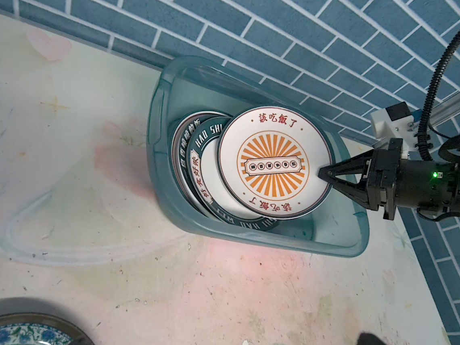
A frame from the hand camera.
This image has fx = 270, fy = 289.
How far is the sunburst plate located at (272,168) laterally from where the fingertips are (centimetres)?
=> 7.1 centimetres to the right
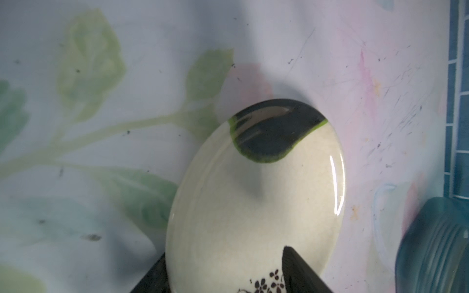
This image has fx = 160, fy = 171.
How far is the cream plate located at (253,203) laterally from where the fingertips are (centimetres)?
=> 1.7 centimetres to the right
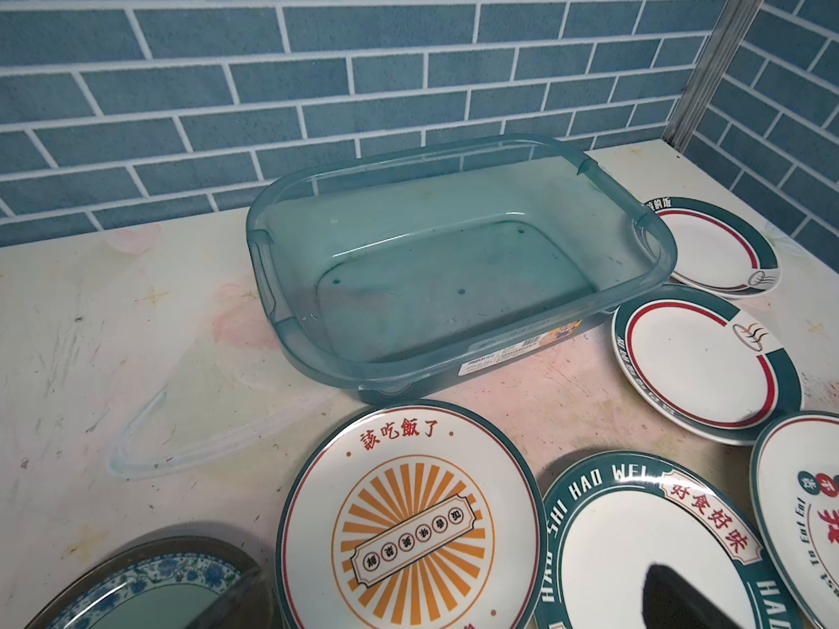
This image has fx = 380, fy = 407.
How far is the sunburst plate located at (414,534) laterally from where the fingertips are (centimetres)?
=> 3.0 centimetres to the left
